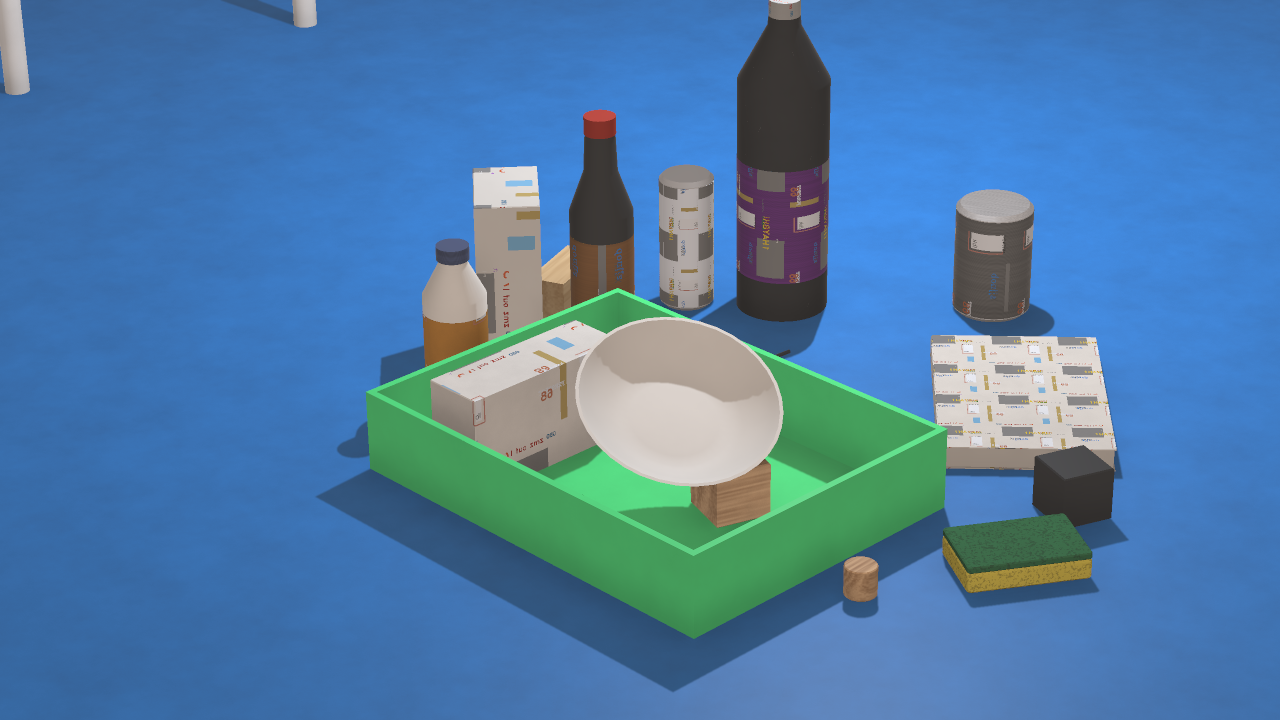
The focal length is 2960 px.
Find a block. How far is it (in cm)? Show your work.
Position in the image: (1073, 485)
Endpoints: (1033, 483), (1112, 487)
Span in the image = √((1112 - 1033)² + (487 - 483)²) = 79 px
Actual span ≈ 6.6 cm
Depth = focal length · actual span / span in the image = 2960 · 6.6 / 79 = 247.3 cm
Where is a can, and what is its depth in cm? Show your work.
Position in the image: (993, 255)
Endpoints: (990, 321), (995, 190)
Span in the image = √((995 - 990)² + (321 - 190)²) = 131 px
Actual span ≈ 12.5 cm
Depth = focal length · actual span / span in the image = 2960 · 12.5 / 131 = 282.4 cm
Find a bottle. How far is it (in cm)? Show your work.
Position in the image: (600, 217)
Endpoints: (599, 110), (602, 293)
Span in the image = √((602 - 599)² + (293 - 110)²) = 183 px
Actual span ≈ 17.2 cm
Depth = focal length · actual span / span in the image = 2960 · 17.2 / 183 = 278.2 cm
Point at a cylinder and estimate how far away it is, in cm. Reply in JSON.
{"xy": [860, 579], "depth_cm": 235.7}
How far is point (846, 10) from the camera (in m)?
3.634
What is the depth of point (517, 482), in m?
2.426
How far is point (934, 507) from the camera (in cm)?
249.5
